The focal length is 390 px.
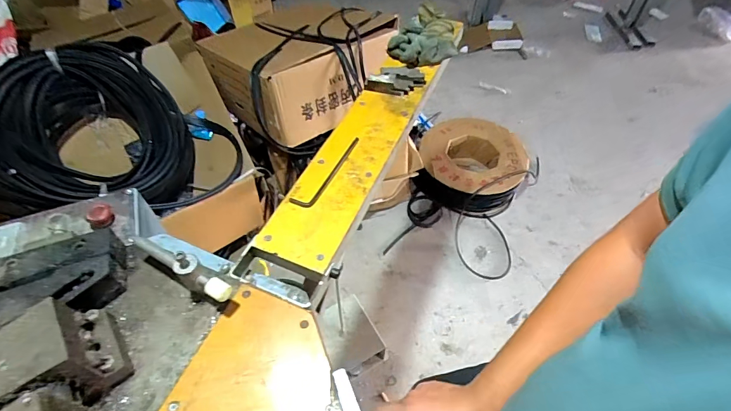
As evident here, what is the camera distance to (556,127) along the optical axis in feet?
6.588

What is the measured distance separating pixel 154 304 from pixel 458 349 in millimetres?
1113

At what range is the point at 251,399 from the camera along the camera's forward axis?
438mm

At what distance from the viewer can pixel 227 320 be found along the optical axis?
0.495 meters

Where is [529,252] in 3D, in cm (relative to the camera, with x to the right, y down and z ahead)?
(68.4, 19.4, 160.5)

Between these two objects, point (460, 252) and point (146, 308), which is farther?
point (460, 252)

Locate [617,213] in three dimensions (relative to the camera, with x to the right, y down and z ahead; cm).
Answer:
(111.7, 3.3, 170.8)

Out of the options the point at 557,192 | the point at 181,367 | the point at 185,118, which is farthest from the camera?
the point at 557,192

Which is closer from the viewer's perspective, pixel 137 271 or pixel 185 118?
pixel 137 271

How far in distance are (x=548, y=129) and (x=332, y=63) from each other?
1264 mm

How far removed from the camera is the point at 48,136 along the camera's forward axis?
1.256 metres

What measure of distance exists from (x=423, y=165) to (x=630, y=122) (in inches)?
51.06

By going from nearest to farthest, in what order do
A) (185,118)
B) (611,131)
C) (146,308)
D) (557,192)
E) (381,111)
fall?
(146,308) → (381,111) → (185,118) → (557,192) → (611,131)

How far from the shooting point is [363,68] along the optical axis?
1357mm

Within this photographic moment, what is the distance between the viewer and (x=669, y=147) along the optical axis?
1.960 metres

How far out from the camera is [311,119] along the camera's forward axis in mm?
1299

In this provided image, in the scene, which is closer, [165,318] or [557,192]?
[165,318]

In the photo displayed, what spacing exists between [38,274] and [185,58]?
1.332 meters

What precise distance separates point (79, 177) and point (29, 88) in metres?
0.343

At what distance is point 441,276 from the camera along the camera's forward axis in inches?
60.63

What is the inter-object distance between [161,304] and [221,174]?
41.74 inches

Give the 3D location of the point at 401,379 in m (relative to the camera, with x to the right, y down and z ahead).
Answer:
(0.123, 0.584, 1.307)

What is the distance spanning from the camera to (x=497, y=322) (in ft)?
4.628
